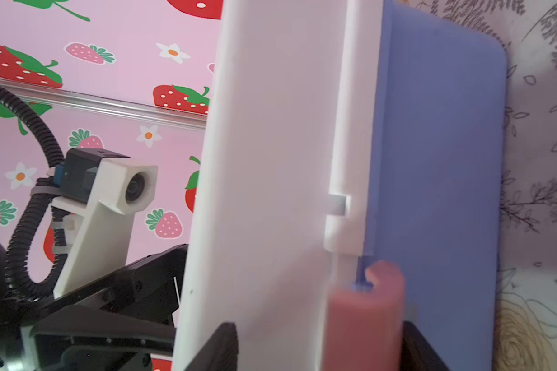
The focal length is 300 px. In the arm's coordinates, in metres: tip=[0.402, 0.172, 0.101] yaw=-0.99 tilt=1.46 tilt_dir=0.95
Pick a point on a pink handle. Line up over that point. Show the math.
Pink handle: at (364, 316)
Where the gripper would land: (533, 356)
Gap right in the image ≈ 0.022 m, after correcting for the viewing angle (in raw pixels, the point is left of the landing spot)
Gap up in the image ≈ 0.001 m
Image right, in the arm's axes = (cos(yaw), sin(yaw)) = (cos(-0.99), sin(-0.99)) = (0.549, -0.836)
Image up, in the arm's axes = (-sin(yaw), cos(yaw)) = (0.836, 0.549)
Move = gap right × image right + gap up × image up = 0.022 × (0.549, -0.836) + 0.001 × (0.836, 0.549) = (0.013, -0.018) m
Goal = tip + move = (0.402, 0.172) + (0.013, -0.018) = (0.415, 0.154) m
Length of the move = √(0.013² + (-0.018)²) = 0.022 m
Already lined up (within 0.02 m)? 0.022 ≥ 0.02, so no
